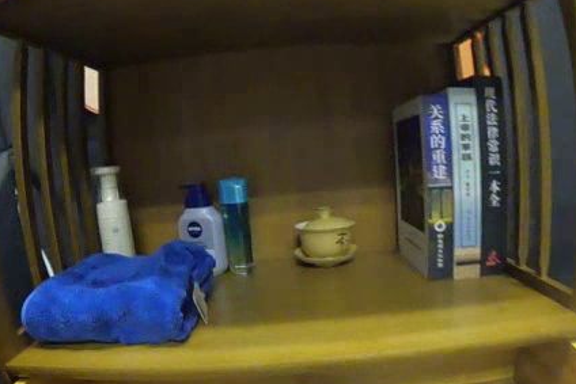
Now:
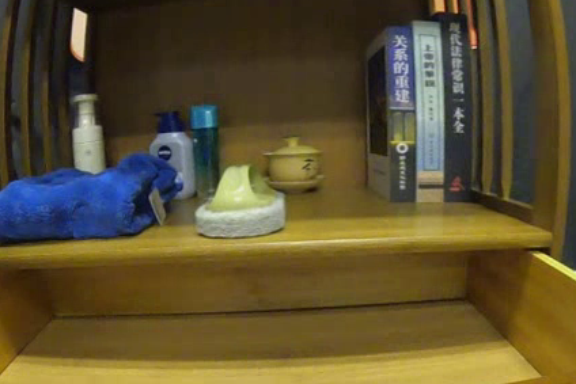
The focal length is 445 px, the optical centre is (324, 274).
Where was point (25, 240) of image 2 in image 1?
[67, 343]
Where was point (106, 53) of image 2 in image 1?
[122, 114]
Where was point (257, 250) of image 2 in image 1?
[307, 362]
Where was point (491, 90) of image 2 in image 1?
[527, 157]
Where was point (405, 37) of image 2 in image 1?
[440, 106]
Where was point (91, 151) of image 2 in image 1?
[118, 228]
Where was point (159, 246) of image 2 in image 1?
[210, 358]
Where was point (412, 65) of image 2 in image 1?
[448, 138]
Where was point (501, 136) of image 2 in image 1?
[541, 215]
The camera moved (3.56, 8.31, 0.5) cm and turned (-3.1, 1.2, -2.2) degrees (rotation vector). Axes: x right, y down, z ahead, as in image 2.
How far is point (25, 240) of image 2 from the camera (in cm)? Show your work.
Same point in image 1: (67, 343)
Lens distortion: too large to triangulate
Depth ≈ 37.6 cm
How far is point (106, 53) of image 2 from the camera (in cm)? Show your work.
Same point in image 1: (122, 114)
Lens distortion: too large to triangulate
Depth ≈ 57.3 cm
